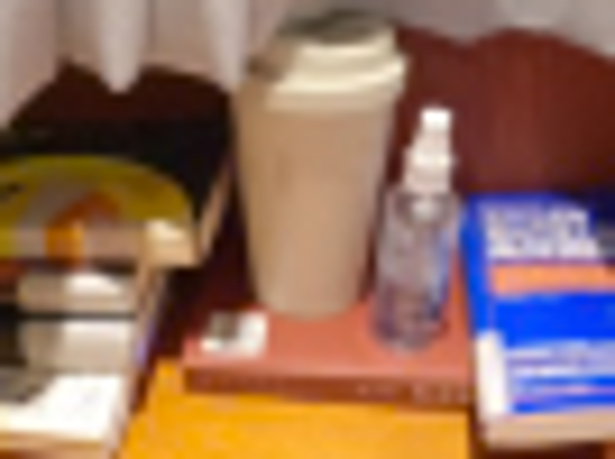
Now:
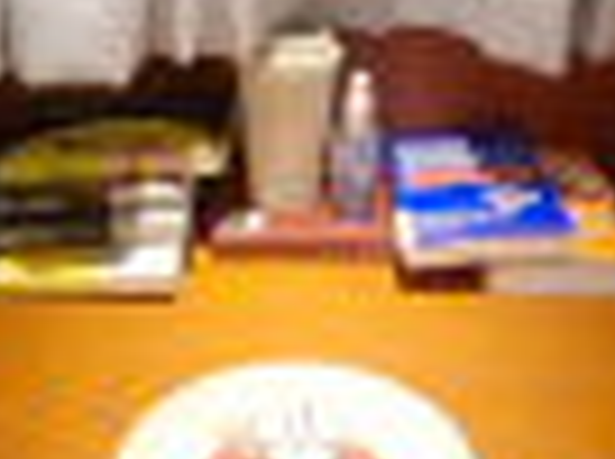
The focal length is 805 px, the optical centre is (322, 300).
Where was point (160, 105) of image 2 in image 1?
[127, 133]
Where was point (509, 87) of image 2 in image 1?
out of view
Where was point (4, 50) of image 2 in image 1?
out of view
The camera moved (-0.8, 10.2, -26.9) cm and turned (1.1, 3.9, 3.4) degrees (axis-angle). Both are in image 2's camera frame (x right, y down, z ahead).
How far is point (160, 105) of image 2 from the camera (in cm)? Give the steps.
Match in image 1: (127, 133)
Lens distortion: too large to triangulate
Depth ~ 77.3 cm
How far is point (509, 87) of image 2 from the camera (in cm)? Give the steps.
Match in image 1: out of view, so can't triangulate
Depth ~ 80.5 cm
